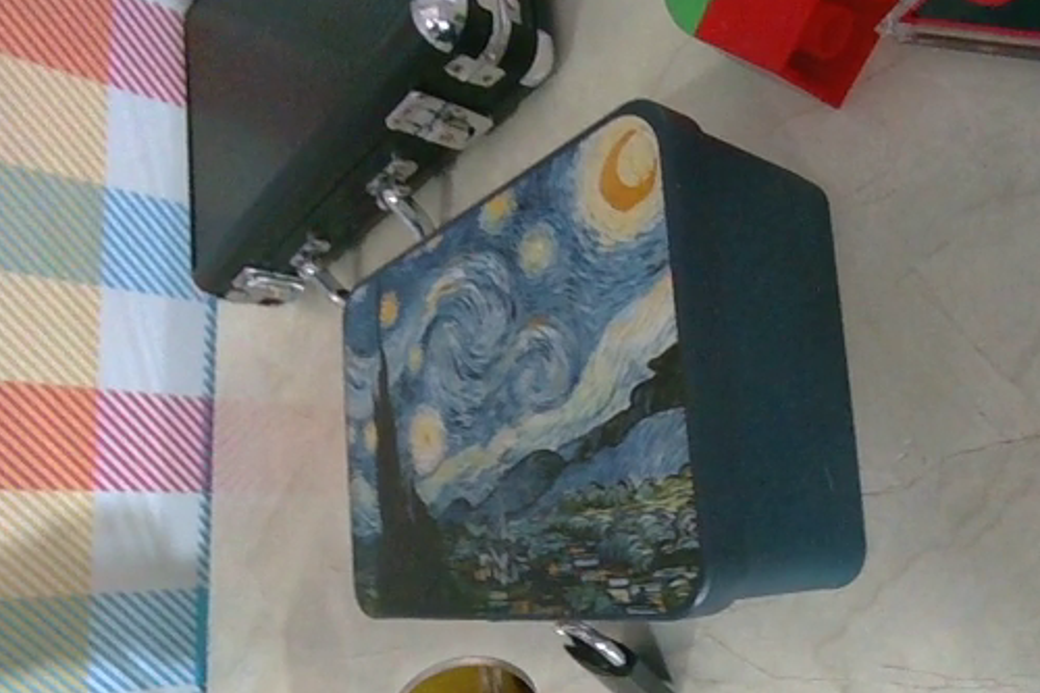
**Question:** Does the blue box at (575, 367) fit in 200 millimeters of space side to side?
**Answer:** yep

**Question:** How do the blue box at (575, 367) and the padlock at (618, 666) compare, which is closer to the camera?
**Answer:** the blue box

